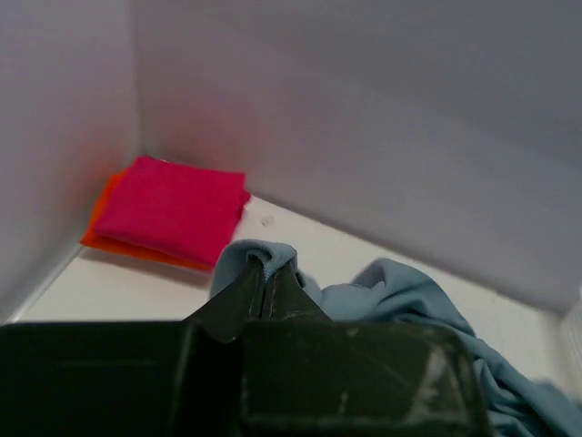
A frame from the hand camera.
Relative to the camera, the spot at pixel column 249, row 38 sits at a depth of 55 cm.
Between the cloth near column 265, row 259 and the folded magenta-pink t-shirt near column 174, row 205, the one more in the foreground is the cloth.
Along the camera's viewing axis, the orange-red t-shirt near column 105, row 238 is 57 cm out.
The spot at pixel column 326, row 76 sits 56 cm from the camera.
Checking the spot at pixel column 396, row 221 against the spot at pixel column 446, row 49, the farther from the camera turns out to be the spot at pixel column 396, row 221.
